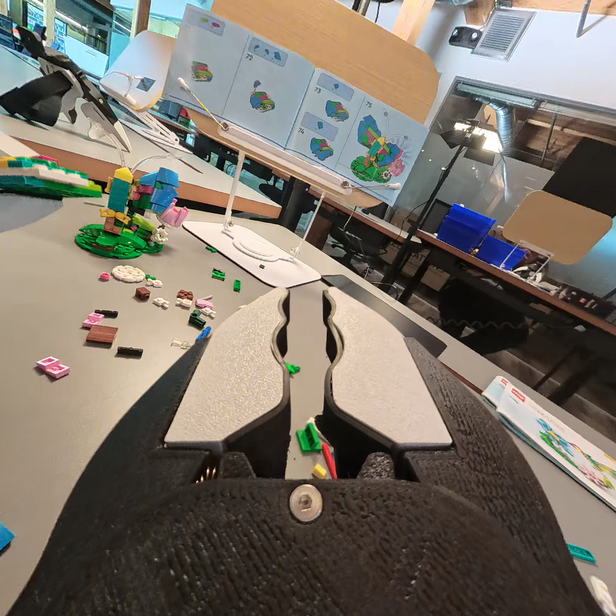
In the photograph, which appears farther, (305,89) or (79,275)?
(305,89)

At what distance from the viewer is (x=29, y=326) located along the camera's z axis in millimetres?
194

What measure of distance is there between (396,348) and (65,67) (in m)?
0.676

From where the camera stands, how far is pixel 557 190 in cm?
122.2

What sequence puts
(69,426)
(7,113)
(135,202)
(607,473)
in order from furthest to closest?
(7,113) > (607,473) > (135,202) > (69,426)

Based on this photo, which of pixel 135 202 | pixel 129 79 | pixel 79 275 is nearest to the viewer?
pixel 79 275

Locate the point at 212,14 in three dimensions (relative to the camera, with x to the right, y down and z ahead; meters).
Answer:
(-0.133, -0.406, 0.391)

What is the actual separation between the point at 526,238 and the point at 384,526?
169.3 cm

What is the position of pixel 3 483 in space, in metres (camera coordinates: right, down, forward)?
(-0.133, 0.077, 0.123)

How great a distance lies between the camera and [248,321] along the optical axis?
0.336 ft

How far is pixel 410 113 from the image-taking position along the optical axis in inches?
16.90

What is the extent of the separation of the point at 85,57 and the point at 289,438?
7.106 m

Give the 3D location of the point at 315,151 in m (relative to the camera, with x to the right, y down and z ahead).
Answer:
(0.011, -0.235, 0.424)

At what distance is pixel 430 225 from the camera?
2.438m

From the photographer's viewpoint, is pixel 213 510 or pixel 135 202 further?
pixel 135 202

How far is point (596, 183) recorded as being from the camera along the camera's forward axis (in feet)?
3.718

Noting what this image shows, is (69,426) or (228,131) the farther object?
(228,131)

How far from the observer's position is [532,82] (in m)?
2.870

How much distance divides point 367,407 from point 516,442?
369mm

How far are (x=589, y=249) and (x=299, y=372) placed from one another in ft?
5.251

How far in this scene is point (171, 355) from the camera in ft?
0.733

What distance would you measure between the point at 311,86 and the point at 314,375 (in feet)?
1.350

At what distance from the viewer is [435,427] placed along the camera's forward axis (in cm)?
6.7
